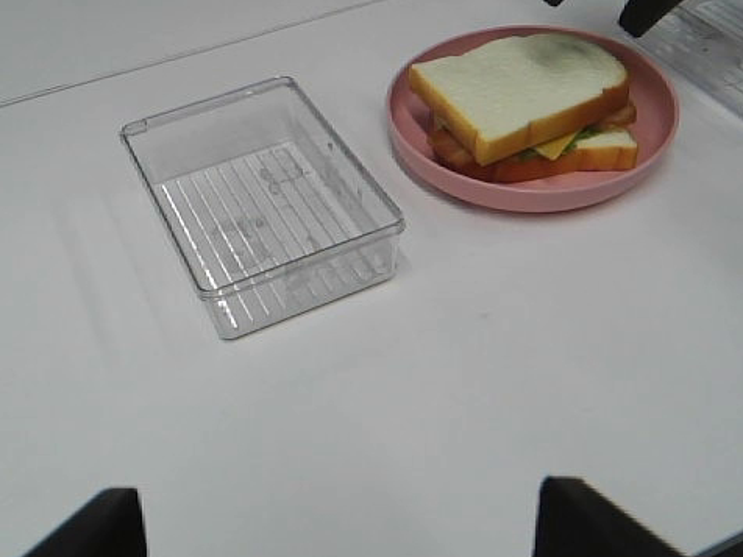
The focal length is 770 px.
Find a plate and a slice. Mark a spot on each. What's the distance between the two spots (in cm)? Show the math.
Plate: pixel (651, 91), depth ≈ 57.7 cm
Slice: pixel (515, 94), depth ≈ 53.1 cm
Offset in the image plane ≈ 11.2 cm
Depth offset = 57.7 - 53.1 = 4.6 cm
Straight-line distance = sqrt(offset in the image plane^2 + depth offset^2) = sqrt(11.2^2 + 4.6^2) = 12.1 cm
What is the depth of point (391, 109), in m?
0.58
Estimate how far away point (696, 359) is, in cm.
44.4
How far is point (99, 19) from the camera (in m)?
0.76
